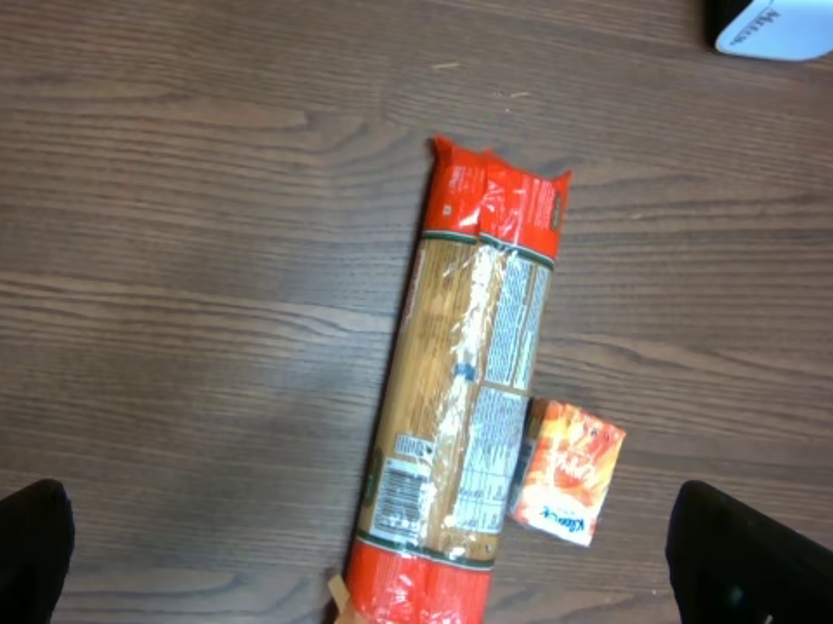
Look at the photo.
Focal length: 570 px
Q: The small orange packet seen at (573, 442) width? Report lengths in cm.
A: Approx. 5.5 centimetres
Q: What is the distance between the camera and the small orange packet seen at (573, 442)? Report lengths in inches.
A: Approx. 13.1 inches
